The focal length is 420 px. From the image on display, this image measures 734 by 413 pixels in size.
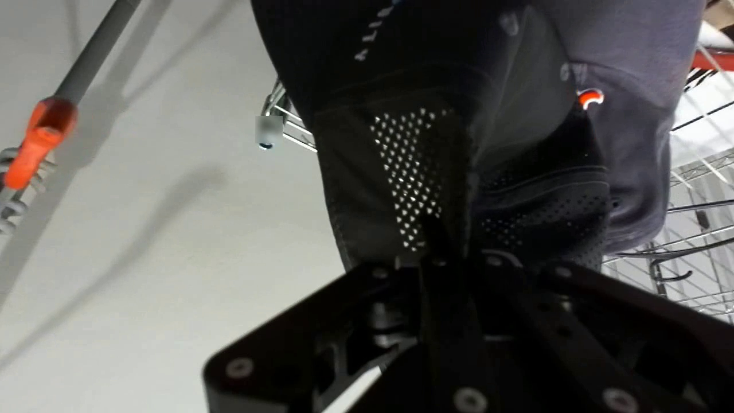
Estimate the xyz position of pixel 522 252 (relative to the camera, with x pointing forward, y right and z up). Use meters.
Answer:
(0.191, 0.069, -0.020)

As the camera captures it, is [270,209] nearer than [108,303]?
No

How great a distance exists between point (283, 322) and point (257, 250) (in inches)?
26.09

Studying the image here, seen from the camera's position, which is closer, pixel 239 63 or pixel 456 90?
pixel 456 90

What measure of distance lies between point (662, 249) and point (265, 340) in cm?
76.0

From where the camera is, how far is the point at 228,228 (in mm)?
731

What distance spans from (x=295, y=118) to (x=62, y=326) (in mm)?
434

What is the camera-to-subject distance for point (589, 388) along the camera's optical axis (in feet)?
0.23

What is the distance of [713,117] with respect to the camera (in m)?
0.72

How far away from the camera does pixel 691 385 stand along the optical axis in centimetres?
9.2

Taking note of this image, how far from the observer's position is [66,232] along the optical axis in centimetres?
62.2

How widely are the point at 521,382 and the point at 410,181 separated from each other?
88mm

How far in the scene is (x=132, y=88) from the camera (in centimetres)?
75.9

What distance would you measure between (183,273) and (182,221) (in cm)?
9.0

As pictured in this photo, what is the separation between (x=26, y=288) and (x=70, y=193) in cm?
15.2

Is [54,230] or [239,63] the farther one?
[239,63]

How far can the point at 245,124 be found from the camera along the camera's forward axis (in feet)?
2.72

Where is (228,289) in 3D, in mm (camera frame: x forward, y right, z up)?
(688, -231, -134)

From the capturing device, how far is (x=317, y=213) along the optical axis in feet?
2.69

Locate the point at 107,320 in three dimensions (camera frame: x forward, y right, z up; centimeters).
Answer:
(59.9, -37.3, -16.0)

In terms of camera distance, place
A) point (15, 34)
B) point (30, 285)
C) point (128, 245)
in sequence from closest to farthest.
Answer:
point (30, 285), point (128, 245), point (15, 34)

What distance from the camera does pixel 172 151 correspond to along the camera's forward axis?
74.3 centimetres

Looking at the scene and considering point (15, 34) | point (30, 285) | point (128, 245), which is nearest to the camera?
point (30, 285)
